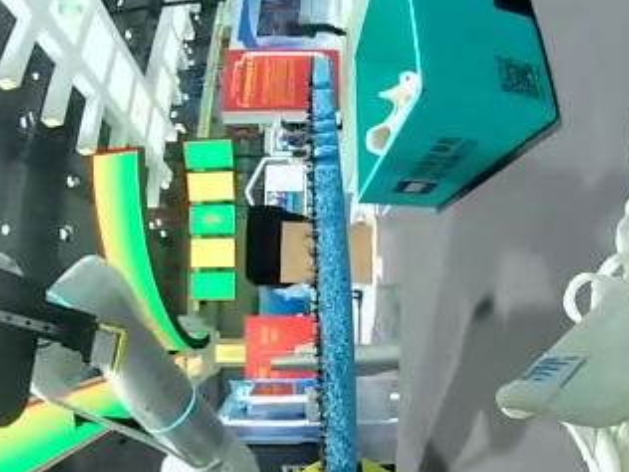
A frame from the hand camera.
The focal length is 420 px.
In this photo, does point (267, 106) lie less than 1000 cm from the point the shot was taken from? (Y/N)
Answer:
Y
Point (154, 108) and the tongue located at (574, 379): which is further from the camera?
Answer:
point (154, 108)
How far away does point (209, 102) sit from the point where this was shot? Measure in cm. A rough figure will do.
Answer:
807 cm
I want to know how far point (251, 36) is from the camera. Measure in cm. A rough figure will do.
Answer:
728 cm
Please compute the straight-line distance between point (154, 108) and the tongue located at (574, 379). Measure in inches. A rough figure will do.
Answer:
353 in
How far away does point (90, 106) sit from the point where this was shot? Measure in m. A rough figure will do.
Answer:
6.68 m
